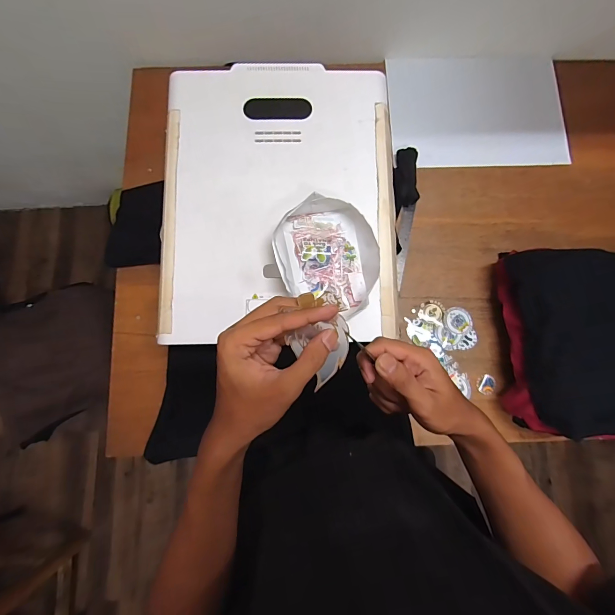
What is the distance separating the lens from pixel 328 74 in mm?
626

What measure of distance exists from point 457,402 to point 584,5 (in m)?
1.002

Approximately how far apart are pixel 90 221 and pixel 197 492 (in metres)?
1.706

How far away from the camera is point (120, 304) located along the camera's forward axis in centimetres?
72.3

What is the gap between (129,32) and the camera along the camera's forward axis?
3.209 ft

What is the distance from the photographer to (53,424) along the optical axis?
97.2 cm

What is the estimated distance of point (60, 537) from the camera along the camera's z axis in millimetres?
1310

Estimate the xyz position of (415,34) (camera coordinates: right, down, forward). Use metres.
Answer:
(0.290, -0.732, 0.907)

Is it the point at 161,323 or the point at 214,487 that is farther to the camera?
the point at 161,323

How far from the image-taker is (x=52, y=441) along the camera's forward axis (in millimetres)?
1414

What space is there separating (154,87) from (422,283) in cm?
80.6

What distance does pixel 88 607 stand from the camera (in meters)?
1.293

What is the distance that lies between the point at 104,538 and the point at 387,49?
199.8cm

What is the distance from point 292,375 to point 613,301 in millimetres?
821

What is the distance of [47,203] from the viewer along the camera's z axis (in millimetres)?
1674

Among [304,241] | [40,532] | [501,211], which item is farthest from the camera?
[40,532]

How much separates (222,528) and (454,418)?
23.9 centimetres

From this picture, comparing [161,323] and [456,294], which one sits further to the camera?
[456,294]

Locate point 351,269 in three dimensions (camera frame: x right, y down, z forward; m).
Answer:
(0.073, -0.063, 0.566)

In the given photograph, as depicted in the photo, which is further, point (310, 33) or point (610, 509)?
point (610, 509)

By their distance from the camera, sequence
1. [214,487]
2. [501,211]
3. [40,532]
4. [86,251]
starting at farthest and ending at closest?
[86,251]
[40,532]
[501,211]
[214,487]

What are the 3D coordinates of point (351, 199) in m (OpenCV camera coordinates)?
(0.077, -0.187, 0.585)

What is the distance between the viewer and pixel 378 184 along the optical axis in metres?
0.595
